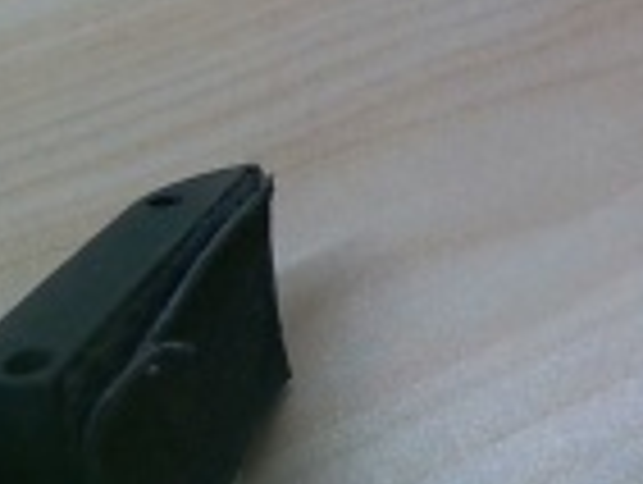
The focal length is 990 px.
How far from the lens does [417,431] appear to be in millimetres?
103

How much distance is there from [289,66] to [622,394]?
0.187ft

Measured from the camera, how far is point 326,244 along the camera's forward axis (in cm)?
11.4

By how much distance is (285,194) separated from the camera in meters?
0.12

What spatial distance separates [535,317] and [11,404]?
57 mm

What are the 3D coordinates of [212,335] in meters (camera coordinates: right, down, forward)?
(-0.008, 0.007, 0.082)

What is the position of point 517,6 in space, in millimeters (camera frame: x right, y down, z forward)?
(25, -30, 122)

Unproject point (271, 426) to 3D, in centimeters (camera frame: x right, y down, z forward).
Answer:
(-0.4, 1.9, 10.7)

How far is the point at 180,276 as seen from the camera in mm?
79

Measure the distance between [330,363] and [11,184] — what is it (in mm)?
44

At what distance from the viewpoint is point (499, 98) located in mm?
117

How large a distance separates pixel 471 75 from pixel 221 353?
53 mm

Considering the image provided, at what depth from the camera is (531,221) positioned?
110 millimetres

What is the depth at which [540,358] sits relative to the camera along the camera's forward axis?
10.4 cm

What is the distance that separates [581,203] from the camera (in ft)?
0.36

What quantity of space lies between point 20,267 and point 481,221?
51 millimetres

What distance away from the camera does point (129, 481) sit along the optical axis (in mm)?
71

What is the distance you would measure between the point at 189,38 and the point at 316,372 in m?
0.05
